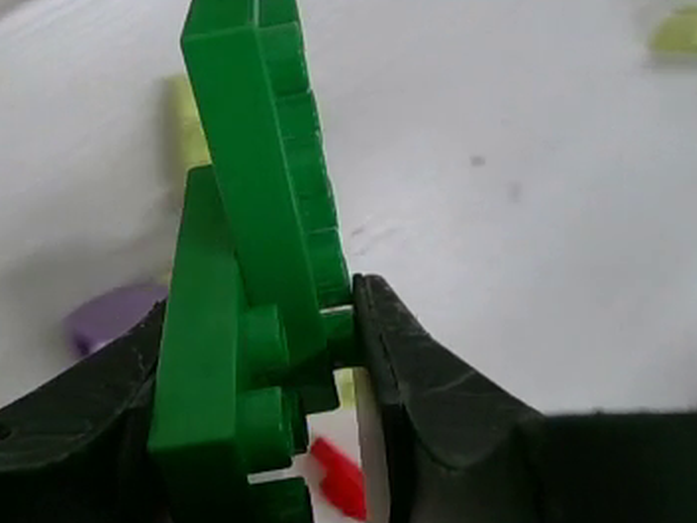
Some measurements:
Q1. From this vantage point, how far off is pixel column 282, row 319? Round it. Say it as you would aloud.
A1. Twelve centimetres.

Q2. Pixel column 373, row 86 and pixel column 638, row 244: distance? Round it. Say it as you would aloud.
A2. Eighteen centimetres.

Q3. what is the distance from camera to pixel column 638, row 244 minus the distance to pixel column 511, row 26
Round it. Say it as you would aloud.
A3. Six centimetres.

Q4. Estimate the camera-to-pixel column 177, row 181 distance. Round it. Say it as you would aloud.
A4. Thirty-one centimetres.

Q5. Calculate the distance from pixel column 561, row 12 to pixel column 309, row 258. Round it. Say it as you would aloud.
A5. Thirty-one centimetres.

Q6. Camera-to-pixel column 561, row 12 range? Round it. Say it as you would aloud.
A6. Thirty-eight centimetres.

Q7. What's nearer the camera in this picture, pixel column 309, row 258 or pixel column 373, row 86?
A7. Pixel column 309, row 258.

